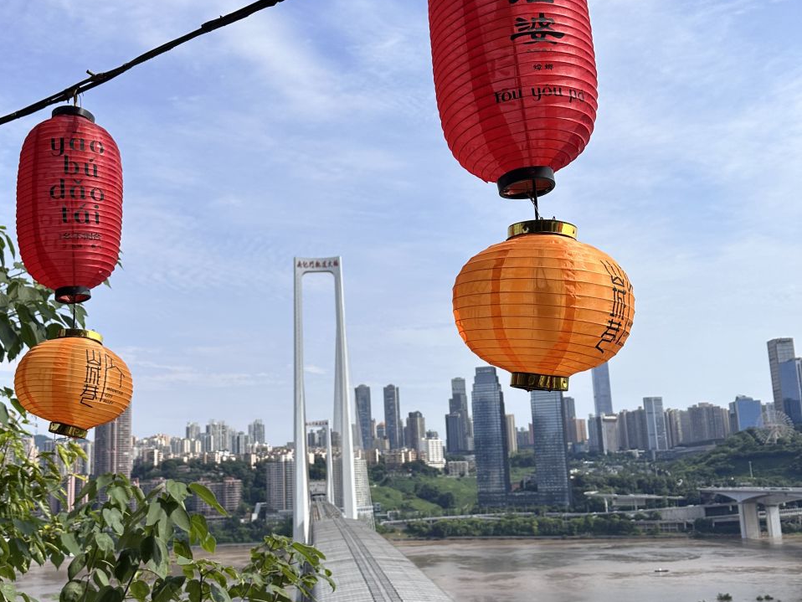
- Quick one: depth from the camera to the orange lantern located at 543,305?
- 166.5 centimeters
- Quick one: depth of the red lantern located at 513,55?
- 172.3 centimeters
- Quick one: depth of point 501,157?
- 172.0 centimeters
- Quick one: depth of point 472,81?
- 173.8 centimeters
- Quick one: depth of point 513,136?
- 171.2 centimeters
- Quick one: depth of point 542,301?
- 166.4 centimeters
